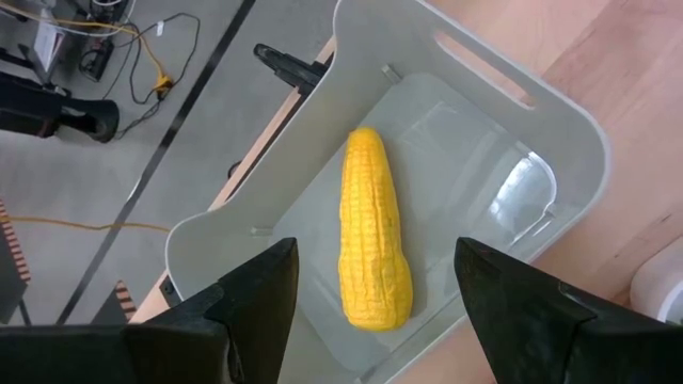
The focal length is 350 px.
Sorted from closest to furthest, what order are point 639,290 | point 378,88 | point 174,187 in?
point 639,290, point 378,88, point 174,187

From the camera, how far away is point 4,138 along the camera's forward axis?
110.76 inches

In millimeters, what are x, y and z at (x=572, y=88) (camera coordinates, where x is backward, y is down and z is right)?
(-187, -59, 124)

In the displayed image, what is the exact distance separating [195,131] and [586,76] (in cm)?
171.2

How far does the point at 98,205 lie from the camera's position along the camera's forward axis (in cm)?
204.0

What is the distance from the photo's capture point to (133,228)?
6.031 feet

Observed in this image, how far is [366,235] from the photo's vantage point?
0.198 metres

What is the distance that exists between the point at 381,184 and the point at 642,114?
0.447ft

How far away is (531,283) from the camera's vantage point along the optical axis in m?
0.073

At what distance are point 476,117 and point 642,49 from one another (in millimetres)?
84

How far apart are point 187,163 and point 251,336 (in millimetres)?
1766

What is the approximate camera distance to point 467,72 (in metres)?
0.169

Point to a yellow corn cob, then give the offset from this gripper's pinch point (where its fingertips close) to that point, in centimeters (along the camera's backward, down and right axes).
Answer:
(372, 230), offset (-8.7, 0.1, 0.6)

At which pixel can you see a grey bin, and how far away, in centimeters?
(555,160), 17.1 centimeters

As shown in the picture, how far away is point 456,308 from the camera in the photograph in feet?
0.656

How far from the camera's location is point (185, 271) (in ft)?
0.706

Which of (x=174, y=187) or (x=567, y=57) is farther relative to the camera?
(x=174, y=187)

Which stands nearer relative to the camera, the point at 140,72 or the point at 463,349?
the point at 463,349

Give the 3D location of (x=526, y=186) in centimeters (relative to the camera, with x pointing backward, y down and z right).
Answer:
(-19.1, -0.5, 10.1)
